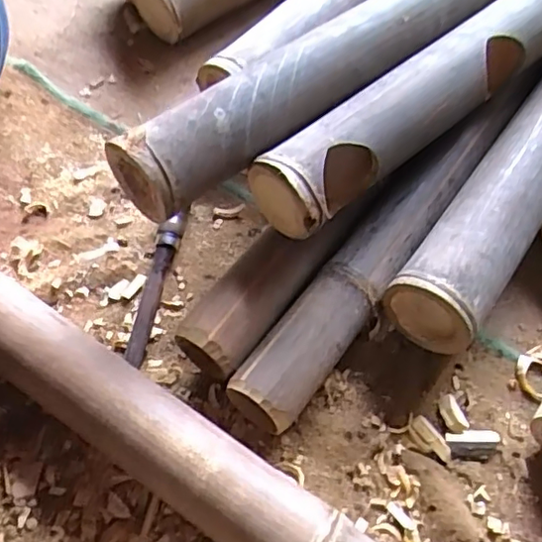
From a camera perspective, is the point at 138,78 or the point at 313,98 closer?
the point at 313,98

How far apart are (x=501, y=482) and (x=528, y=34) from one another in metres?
0.415

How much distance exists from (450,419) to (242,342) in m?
0.186

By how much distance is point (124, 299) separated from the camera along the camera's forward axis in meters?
0.545

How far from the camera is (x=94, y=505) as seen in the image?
462 mm

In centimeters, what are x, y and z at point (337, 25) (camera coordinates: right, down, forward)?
(5.9, -21.9, 53.1)

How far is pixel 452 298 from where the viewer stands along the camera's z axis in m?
0.464

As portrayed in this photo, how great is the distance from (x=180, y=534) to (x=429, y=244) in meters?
0.303

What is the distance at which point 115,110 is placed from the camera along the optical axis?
0.672m

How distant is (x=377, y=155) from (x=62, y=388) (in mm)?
303

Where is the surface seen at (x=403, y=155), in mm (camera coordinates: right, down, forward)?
(117, -102, 523)

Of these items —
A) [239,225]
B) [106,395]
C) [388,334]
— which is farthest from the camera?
[239,225]

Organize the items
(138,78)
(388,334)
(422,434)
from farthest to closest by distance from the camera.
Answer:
1. (138,78)
2. (388,334)
3. (422,434)

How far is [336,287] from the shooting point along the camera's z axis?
49.5cm

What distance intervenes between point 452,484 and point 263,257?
23.6cm

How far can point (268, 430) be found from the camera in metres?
0.489

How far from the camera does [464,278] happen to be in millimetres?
466

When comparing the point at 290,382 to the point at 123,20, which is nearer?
the point at 290,382

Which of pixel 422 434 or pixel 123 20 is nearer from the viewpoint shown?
pixel 422 434

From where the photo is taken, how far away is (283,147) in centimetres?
47.6

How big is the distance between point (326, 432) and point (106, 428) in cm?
17.3

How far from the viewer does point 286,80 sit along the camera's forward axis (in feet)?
1.625

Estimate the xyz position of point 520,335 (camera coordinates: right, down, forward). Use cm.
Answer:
(22.9, 5.9, 54.1)
